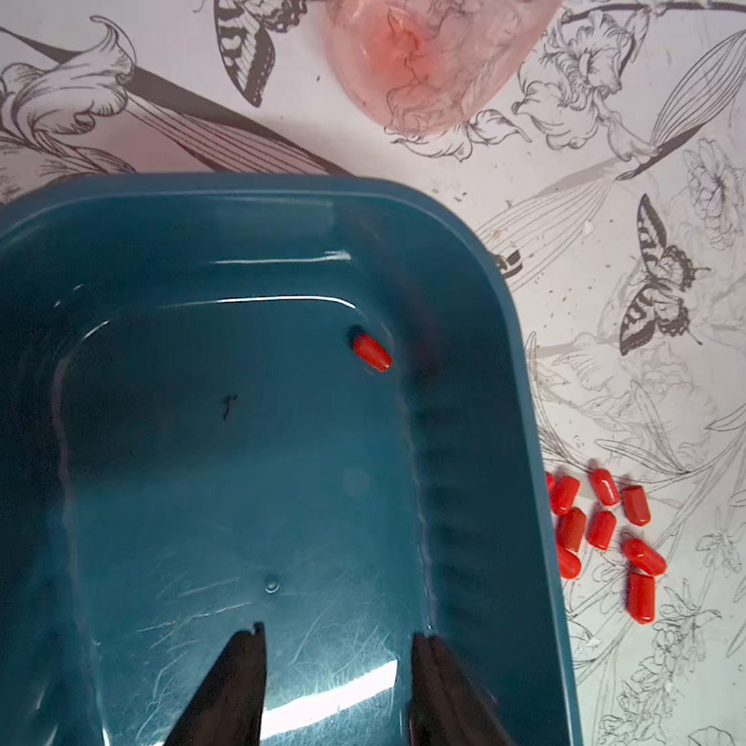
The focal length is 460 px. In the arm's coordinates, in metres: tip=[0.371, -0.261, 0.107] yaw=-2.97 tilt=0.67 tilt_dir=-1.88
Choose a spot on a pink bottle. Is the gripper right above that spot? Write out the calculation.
Pink bottle: pixel (424, 58)
Where the gripper would land: (262, 567)
Gap right in the picture: about 0.069 m
Gap up in the picture: about 0.208 m
Picture right, in the arm's axes = (cos(yaw), sin(yaw)) = (cos(-2.97), sin(-2.97)) = (-0.985, -0.171)
Picture up, in the arm's axes = (-sin(yaw), cos(yaw)) = (0.171, -0.985)
Move = gap right * picture right + gap up * picture up = 0.069 * (-0.985, -0.171) + 0.208 * (0.171, -0.985) = (-0.032, -0.217) m
New position = tip + move = (0.371, -0.261) + (-0.032, -0.217) = (0.339, -0.478) m
Length of the move = sqrt((-0.032)^2 + (-0.217)^2) = 0.219 m
Lined up (within 0.02 m)? 0.219 >= 0.02, so no
